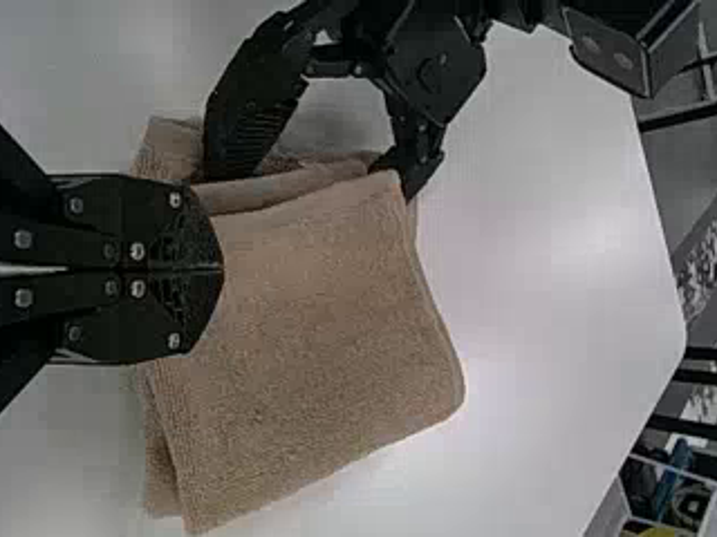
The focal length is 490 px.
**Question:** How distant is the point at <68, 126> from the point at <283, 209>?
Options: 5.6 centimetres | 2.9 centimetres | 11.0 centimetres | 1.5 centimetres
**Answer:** 11.0 centimetres

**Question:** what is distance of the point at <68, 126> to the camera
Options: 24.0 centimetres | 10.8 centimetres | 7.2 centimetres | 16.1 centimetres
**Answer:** 24.0 centimetres

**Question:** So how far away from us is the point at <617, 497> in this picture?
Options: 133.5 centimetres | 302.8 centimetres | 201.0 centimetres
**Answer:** 201.0 centimetres

